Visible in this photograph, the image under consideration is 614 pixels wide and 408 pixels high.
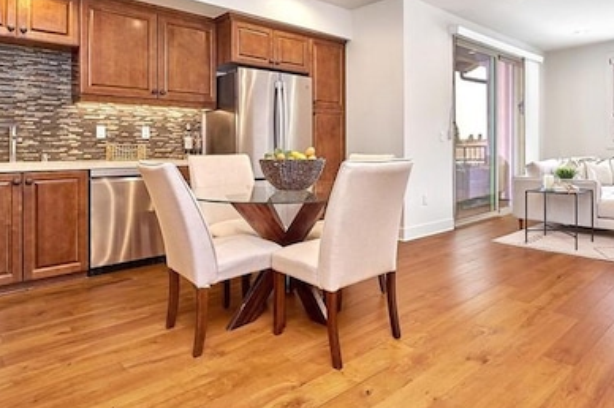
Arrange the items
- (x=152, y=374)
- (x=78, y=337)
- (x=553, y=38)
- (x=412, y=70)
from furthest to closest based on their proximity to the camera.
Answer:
1. (x=553, y=38)
2. (x=412, y=70)
3. (x=78, y=337)
4. (x=152, y=374)

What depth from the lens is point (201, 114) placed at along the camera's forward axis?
4.43m

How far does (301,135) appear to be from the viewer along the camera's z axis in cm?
435

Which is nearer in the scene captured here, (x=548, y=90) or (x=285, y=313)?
(x=285, y=313)

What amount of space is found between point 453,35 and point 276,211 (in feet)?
11.8

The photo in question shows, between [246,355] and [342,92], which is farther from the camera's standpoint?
[342,92]

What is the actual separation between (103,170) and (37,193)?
0.43m

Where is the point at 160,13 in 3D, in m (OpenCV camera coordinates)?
(-1.27, -1.70, 3.75)

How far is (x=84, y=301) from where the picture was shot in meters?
3.02

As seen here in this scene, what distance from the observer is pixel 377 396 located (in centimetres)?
174

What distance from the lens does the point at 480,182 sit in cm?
547

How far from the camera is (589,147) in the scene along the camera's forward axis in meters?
6.07

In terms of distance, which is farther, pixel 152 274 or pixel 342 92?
pixel 342 92

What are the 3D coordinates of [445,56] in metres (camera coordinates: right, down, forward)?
(1.63, -1.74, 4.59)

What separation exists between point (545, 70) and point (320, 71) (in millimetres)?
4367

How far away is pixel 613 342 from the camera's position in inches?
79.2

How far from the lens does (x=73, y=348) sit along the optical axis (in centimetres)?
234

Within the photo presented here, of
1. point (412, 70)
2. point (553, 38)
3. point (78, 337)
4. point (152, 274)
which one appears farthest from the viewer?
point (553, 38)

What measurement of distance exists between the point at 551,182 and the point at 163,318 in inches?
142

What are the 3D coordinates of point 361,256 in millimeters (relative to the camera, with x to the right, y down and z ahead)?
(275, 245, 2043)

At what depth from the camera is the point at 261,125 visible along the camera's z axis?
4082 mm

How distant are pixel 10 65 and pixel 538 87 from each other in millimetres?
6783

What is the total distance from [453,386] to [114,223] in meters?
2.81
